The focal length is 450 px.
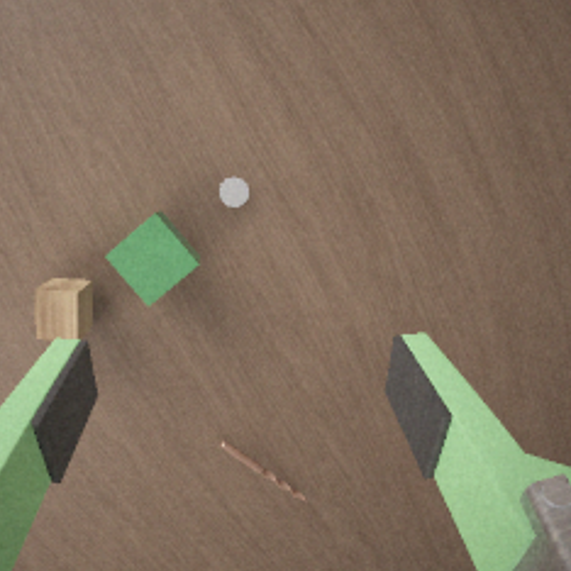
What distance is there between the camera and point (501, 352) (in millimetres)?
323

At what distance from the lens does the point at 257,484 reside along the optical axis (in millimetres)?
307

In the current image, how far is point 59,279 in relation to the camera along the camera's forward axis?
250mm

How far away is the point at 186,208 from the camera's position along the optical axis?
26.1 cm

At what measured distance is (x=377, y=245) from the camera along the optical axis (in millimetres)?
287

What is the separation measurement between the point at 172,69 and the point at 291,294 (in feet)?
0.517

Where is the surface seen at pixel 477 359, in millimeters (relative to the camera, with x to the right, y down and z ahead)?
(146, 58, 320)

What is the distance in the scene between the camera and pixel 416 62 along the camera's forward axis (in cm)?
26.8

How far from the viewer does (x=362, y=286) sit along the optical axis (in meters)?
0.290

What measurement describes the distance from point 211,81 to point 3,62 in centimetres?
13.8

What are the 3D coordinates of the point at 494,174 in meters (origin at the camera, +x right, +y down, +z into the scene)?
(0.152, -0.076, 0.293)

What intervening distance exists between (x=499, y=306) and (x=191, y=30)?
287 mm

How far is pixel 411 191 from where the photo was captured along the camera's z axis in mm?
284

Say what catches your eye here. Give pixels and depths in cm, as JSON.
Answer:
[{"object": "block", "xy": [64, 308], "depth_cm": 22.4}, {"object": "coin", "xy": [235, 191], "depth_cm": 26.2}, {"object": "cube", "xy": [154, 257], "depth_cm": 22.8}]
